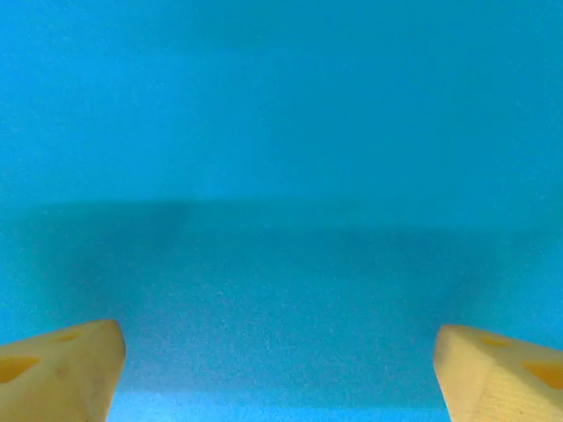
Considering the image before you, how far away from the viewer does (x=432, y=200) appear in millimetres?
81

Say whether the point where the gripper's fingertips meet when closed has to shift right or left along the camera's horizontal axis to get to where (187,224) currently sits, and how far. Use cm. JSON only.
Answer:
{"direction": "left", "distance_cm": 2.2}

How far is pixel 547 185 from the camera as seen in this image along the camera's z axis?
79 mm

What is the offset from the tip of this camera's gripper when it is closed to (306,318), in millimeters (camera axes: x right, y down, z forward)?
(8, -5, 3)

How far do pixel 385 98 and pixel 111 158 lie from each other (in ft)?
0.202

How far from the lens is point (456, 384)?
0.276ft

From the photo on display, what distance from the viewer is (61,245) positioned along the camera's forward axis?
8.8 cm

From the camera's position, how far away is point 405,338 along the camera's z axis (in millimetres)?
99

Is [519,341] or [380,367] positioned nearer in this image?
[519,341]

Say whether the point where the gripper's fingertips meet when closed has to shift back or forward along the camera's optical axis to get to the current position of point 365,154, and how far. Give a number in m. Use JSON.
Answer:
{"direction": "back", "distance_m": 0.017}

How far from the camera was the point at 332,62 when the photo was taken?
0.069 metres

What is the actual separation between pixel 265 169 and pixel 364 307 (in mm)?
48

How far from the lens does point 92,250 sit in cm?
8.9

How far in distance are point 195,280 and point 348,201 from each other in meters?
0.045

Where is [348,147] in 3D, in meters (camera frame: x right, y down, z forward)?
(0.016, -0.015, 0.076)

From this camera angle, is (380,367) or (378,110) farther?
(380,367)

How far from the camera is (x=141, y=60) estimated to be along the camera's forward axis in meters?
0.069

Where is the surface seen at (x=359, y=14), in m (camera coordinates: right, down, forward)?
(0.016, -0.038, 0.065)

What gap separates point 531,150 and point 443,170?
0.063 feet

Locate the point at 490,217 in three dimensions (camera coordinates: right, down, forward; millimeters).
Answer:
(52, 1, 83)

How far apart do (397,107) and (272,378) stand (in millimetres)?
86

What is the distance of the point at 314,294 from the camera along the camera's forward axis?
9.4 centimetres

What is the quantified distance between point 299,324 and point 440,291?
0.039 meters

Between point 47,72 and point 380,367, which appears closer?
point 47,72

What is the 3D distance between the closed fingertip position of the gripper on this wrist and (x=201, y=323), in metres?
0.023
